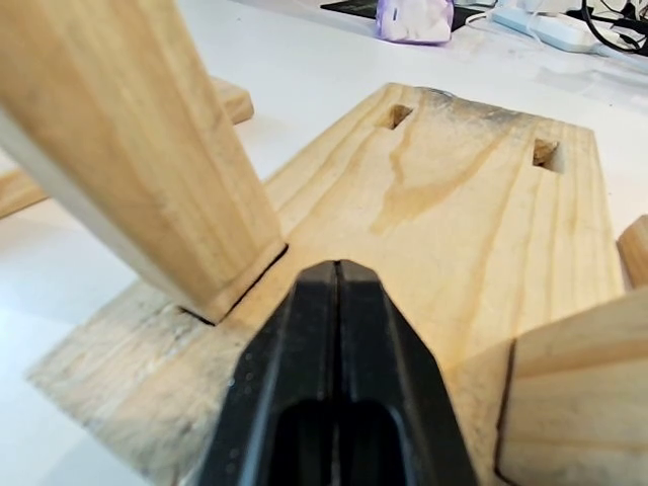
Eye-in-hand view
<question>Camera distance of the slotted seat board @ column 477, row 204? Use cm.</question>
<answer>That's 12.9 centimeters.</answer>
<question>Of pixel column 177, row 333 and pixel column 123, row 137, which sits deeper in the scene?</question>
<answer>That's pixel column 177, row 333.</answer>
<question>What's the camera's distance to pixel column 580, row 168? Use cm.</question>
<answer>14.7 centimeters from the camera.</answer>
<question>Tell me whether pixel column 552, row 124 is closer to the camera than pixel column 78, row 403. True or false?</question>
<answer>false</answer>
<question>How far back from the lens is pixel column 542, row 304? Use cm.</question>
<answer>9.8 centimeters, roughly.</answer>
<question>Estimate, in the real 3D scene, the distance from the slotted seat board @ column 477, row 204 to pixel column 542, row 304. Use cm.</question>
<answer>The distance is about 4.9 centimeters.</answer>
<question>Guess how far pixel column 467, row 270 is from the lens. Use cm.</question>
<answer>Around 10.6 centimeters.</answer>
